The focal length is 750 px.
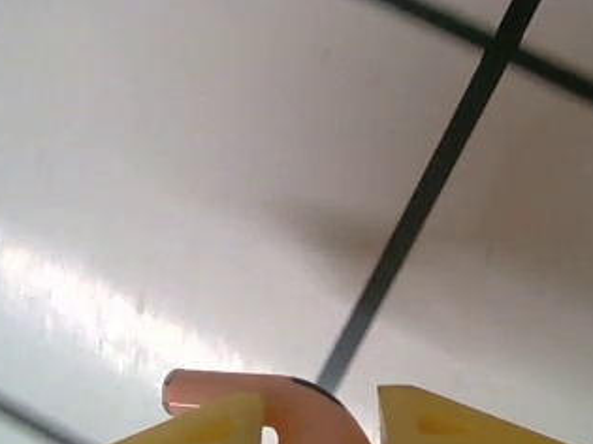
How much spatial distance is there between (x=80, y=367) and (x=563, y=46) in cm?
10.2

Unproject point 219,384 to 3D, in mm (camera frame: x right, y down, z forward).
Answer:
(-11, 23, 108)

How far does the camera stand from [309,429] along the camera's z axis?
0.308 ft

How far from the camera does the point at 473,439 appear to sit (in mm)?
77

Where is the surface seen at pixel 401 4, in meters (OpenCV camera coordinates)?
(0.016, -0.034, 0.112)

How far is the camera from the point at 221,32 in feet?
0.390

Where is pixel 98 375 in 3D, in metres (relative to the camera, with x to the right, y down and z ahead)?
(-0.037, 0.028, 0.141)

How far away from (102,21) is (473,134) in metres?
0.064

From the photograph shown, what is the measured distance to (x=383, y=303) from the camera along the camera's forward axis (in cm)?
12.6

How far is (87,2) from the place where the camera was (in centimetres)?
12.2

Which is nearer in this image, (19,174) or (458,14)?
(458,14)

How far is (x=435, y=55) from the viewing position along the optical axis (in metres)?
0.114

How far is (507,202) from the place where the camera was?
11.8 cm

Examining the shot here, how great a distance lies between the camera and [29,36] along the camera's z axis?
0.411ft

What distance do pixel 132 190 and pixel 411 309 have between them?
5.2 centimetres

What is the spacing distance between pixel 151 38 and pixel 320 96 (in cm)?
3.0

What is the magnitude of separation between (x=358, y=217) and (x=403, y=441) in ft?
0.169

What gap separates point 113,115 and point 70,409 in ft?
0.188

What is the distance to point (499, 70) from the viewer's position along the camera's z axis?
0.369 ft
